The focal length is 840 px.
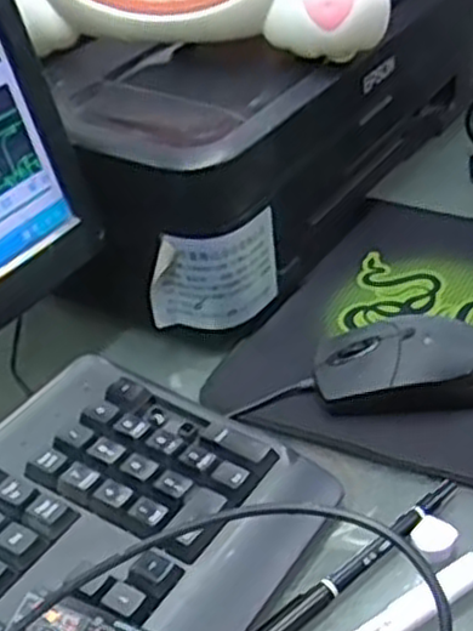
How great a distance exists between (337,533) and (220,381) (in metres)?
0.135

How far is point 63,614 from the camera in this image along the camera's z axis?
1.022 feet

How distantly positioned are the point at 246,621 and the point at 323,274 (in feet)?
0.924

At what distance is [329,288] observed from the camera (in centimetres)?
56.5

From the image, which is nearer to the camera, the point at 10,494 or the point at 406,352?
the point at 10,494

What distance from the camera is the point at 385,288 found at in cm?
55.9

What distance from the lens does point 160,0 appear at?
51.8 cm

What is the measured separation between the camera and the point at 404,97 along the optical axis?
0.741m

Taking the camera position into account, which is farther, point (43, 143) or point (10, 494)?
point (43, 143)

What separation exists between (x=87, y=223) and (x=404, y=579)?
0.845 feet

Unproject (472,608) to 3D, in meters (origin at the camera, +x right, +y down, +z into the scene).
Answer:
(0.105, 0.131, 0.354)

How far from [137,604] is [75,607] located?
0.036 meters

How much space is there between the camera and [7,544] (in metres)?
0.366

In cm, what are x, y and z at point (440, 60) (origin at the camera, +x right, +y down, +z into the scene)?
(16.8, -20.5, 71.5)

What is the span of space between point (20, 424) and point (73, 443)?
4.0 cm

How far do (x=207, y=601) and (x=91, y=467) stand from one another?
3.43 inches

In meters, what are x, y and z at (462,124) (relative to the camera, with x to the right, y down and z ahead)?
(0.180, -0.149, 0.682)

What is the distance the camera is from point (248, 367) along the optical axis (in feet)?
1.642

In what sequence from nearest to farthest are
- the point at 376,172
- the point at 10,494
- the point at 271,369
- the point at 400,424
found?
the point at 10,494 → the point at 400,424 → the point at 271,369 → the point at 376,172

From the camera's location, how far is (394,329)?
46.4 cm

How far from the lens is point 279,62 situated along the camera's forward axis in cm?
54.8

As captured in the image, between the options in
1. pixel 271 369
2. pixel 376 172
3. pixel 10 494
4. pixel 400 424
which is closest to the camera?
pixel 10 494
